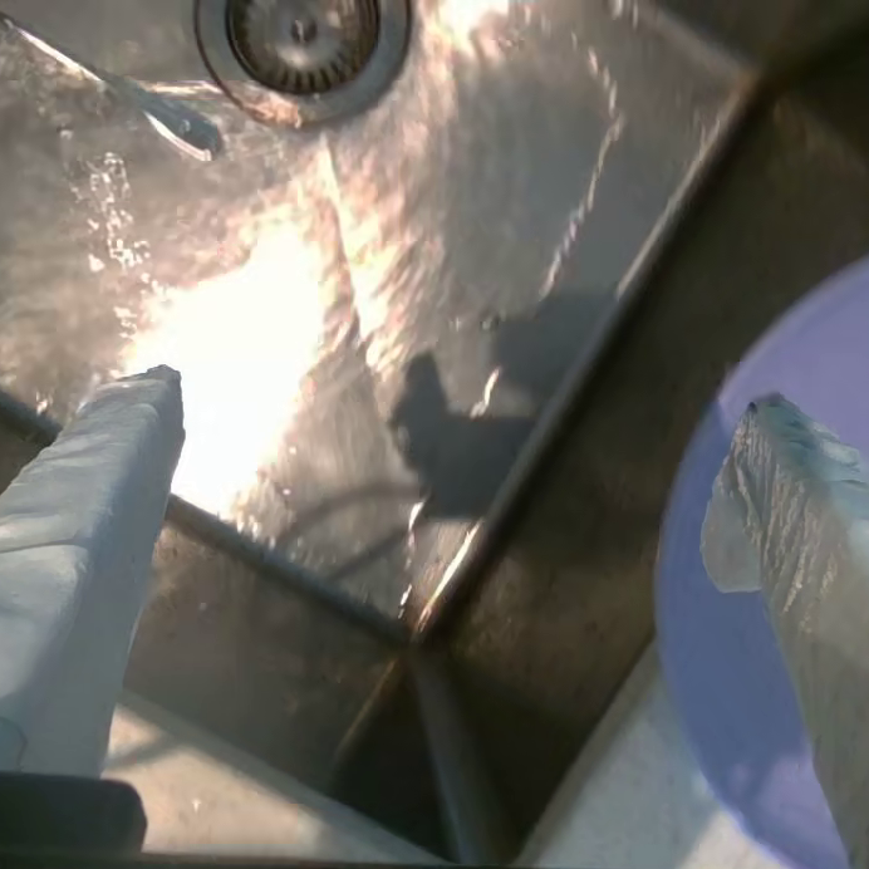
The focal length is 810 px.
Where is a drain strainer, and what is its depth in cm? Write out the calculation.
Pixel: (303, 54)
Opposite edges: (207, 62), (401, 62)
Size in the image = 401 - 207 = 194 px
Physical size ≈ 11.2 cm
Depth = focal length · physical size / size in the image = 810 · 11.2 / 194 = 46.8 cm
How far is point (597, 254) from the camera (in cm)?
48.1
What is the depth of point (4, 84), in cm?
45.3
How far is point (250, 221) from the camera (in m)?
0.468
